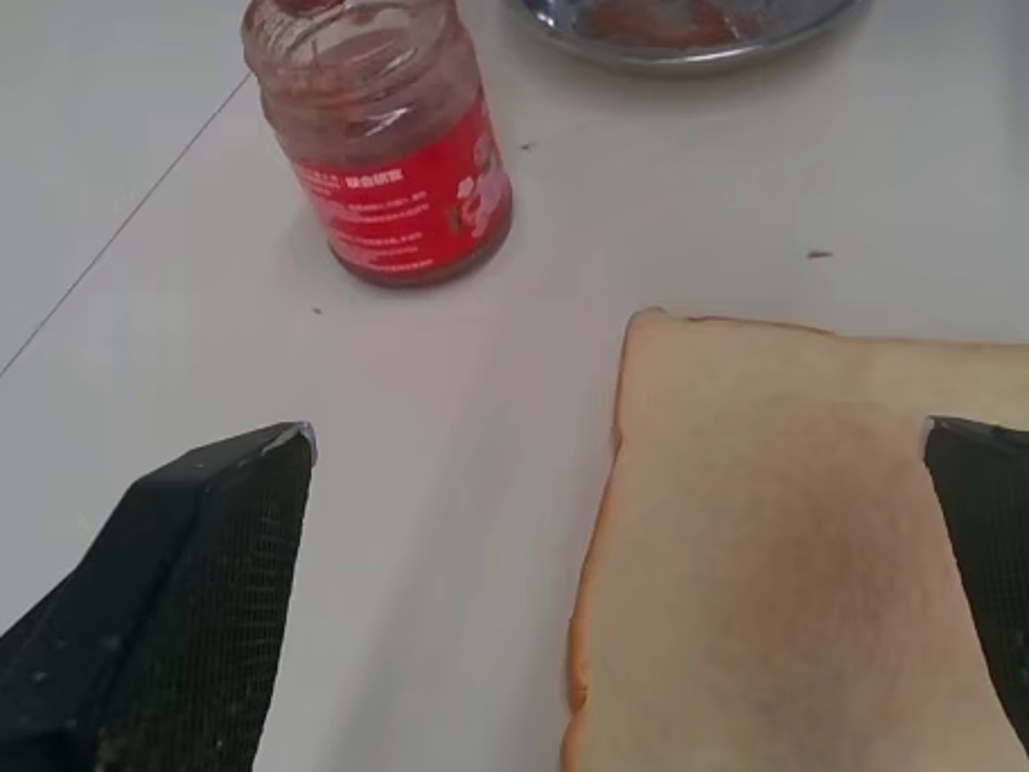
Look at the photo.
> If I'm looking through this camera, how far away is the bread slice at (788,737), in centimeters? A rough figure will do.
Roughly 16 cm.
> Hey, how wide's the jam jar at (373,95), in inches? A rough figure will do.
Roughly 2 in.
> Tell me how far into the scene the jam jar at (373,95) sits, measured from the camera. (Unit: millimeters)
Roughly 209 mm.
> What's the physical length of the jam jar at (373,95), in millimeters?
Roughly 76 mm.
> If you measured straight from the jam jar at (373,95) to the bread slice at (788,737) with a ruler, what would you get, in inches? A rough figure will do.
Roughly 6 in.
